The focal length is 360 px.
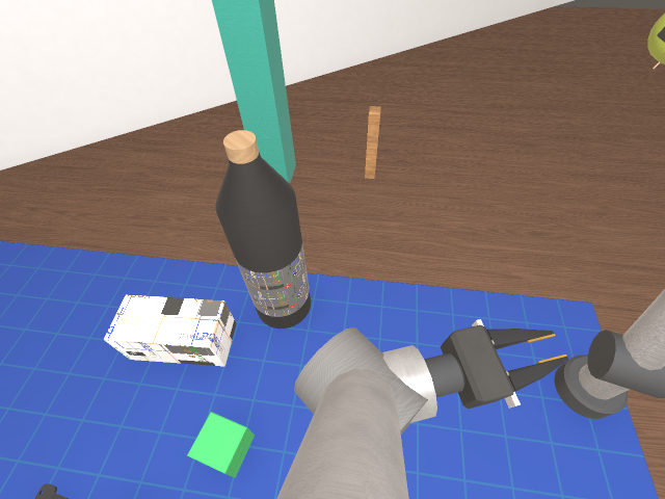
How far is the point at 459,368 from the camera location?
380 millimetres

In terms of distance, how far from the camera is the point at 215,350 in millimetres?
477

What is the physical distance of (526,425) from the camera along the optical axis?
18.11 inches

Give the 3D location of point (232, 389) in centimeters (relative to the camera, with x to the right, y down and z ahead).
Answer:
(-14.0, 19.5, 49.7)

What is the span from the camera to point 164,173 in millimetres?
2176

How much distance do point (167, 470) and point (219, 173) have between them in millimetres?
1936

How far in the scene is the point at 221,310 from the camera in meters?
0.49

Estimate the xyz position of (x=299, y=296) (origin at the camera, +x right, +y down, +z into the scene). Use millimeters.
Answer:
(-46, 67, 505)

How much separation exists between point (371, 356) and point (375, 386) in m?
0.06

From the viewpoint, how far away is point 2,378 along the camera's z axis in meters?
0.51

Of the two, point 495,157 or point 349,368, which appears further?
point 495,157

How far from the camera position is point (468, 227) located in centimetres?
185.5

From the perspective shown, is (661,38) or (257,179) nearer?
(257,179)

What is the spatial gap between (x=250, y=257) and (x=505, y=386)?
0.992 feet

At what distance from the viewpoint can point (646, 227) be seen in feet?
5.99

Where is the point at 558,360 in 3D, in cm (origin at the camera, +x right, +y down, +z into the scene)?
(25.4, 12.4, 40.1)

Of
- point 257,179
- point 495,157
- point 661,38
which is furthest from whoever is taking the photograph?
point 495,157

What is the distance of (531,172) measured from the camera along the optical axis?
6.897 ft

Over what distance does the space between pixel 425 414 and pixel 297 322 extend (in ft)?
0.81

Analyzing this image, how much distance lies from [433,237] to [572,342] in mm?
1318

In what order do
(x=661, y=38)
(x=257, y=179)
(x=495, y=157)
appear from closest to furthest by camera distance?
(x=257, y=179), (x=661, y=38), (x=495, y=157)

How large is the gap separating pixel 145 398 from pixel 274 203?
0.35 meters
